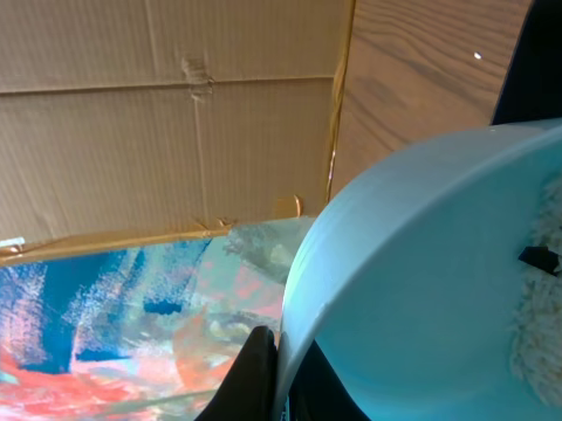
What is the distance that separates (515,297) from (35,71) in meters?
0.450

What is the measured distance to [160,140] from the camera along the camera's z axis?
459 mm

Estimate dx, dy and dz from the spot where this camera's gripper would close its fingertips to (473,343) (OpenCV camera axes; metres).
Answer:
(0.071, 0.014, 0.042)

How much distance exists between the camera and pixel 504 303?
0.437 ft

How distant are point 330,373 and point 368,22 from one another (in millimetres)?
405

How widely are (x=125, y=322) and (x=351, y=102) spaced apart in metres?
0.497

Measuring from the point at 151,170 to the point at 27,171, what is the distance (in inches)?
5.42

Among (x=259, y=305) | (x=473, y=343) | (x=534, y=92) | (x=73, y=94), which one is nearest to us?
(x=473, y=343)

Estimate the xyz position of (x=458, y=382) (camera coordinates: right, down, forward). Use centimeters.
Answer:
(6.5, 6.3, 13.9)

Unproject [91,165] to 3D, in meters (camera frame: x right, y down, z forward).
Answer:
(-0.227, -0.054, 0.453)

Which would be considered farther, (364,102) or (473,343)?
(364,102)

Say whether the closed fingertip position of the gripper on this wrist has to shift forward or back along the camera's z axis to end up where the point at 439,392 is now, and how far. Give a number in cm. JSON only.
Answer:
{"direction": "forward", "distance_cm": 4.4}

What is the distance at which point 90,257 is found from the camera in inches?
21.17

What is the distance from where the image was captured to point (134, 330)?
64.5 cm

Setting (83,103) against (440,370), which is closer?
(440,370)

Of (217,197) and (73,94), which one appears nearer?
(73,94)

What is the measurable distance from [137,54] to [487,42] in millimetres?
329

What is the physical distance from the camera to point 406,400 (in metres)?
0.139

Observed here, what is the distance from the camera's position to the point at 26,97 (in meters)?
0.393

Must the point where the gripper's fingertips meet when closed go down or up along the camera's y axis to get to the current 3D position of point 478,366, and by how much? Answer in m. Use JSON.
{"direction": "down", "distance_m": 0.023}

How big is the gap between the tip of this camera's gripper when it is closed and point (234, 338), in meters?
0.675

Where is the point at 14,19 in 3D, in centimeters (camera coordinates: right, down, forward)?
(-25.1, -18.0, 35.4)

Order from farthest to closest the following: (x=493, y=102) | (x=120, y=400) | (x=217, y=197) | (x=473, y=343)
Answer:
1. (x=120, y=400)
2. (x=217, y=197)
3. (x=493, y=102)
4. (x=473, y=343)

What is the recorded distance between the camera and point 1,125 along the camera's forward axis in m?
0.402

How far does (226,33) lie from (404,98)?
8.04 inches

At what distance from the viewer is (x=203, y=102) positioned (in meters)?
0.447

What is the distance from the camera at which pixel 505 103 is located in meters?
0.199
